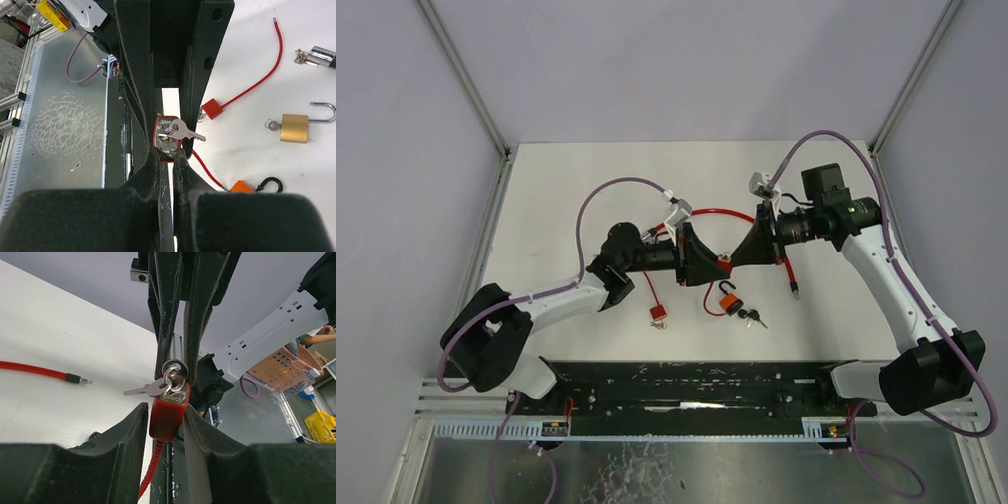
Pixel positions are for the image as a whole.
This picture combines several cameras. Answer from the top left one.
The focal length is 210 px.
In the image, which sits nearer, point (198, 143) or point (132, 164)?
point (198, 143)

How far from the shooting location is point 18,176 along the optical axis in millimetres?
624

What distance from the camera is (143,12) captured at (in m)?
0.12

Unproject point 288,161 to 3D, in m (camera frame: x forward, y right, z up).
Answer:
(0.347, 0.203, -0.056)

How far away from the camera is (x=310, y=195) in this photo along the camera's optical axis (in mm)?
320

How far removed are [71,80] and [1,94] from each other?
873mm

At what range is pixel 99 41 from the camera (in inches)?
18.71

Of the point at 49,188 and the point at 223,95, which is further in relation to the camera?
the point at 49,188

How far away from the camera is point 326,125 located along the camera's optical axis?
34.1 centimetres

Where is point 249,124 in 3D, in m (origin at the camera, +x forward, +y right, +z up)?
(0.395, 0.152, 0.008)

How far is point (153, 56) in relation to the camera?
17.2cm

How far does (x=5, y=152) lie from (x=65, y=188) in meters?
0.34

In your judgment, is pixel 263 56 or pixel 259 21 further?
pixel 259 21

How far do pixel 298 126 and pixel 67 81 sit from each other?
2.190 ft

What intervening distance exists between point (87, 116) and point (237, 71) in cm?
41.4

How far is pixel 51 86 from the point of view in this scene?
2.329ft

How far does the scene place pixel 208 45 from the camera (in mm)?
142

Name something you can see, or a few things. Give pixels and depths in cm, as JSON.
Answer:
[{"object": "brass padlock", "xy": [294, 127], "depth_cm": 34.6}]
